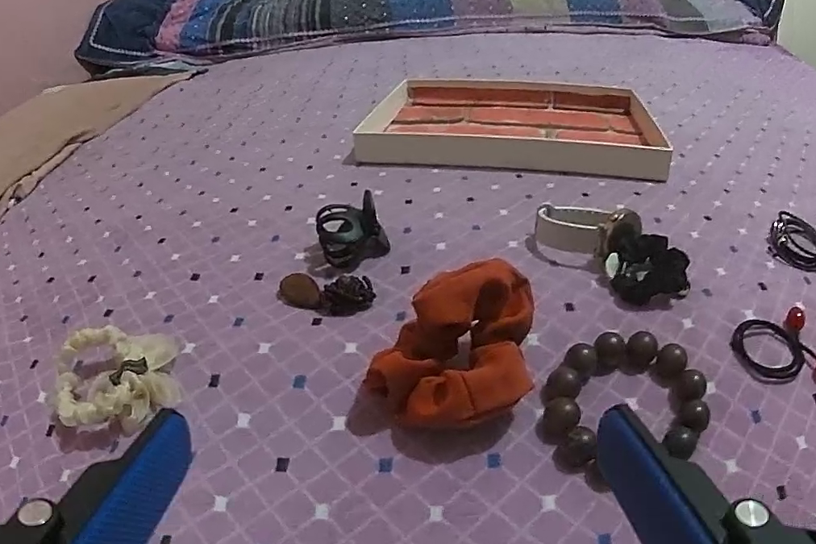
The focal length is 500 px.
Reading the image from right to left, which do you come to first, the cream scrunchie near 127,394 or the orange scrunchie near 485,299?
The orange scrunchie.
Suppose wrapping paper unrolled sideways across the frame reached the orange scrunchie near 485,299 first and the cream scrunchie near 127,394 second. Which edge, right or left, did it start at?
Right.
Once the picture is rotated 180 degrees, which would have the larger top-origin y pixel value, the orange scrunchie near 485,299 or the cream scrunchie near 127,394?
The orange scrunchie.
